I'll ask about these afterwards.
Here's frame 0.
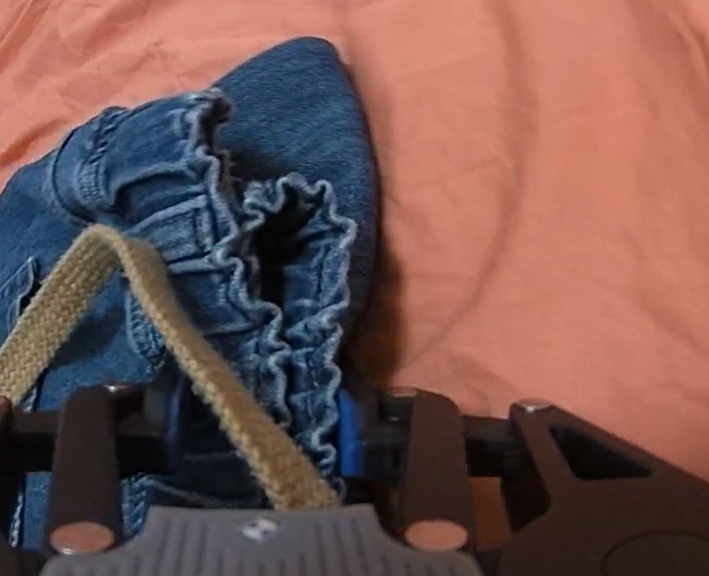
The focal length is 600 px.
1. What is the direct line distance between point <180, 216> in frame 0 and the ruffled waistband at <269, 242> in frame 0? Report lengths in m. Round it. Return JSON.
{"estimate_m": 0.02}
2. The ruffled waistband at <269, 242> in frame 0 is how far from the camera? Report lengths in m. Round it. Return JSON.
{"estimate_m": 0.14}
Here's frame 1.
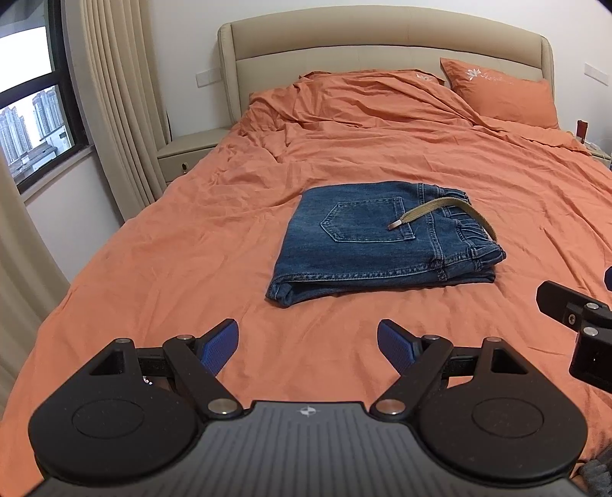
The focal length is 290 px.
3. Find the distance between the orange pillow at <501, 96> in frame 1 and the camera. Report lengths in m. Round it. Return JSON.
{"estimate_m": 0.98}
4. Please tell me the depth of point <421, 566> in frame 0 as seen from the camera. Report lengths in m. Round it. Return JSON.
{"estimate_m": 0.06}
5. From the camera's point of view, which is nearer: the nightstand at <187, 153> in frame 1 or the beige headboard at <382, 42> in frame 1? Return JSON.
{"estimate": "beige headboard"}
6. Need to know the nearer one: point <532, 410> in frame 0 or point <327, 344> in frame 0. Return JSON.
{"estimate": "point <532, 410> in frame 0"}
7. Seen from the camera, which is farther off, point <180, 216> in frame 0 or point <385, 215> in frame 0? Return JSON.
{"estimate": "point <385, 215> in frame 0"}
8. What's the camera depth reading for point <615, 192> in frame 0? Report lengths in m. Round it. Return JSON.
{"estimate_m": 0.12}
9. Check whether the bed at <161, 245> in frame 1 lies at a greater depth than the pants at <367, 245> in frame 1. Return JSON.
{"estimate": true}
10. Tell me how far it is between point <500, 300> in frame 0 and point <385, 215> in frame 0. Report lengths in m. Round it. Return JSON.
{"estimate_m": 0.04}
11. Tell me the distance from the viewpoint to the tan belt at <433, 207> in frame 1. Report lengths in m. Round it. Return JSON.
{"estimate_m": 0.43}
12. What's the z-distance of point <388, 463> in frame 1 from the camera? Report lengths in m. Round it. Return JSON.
{"estimate_m": 0.04}
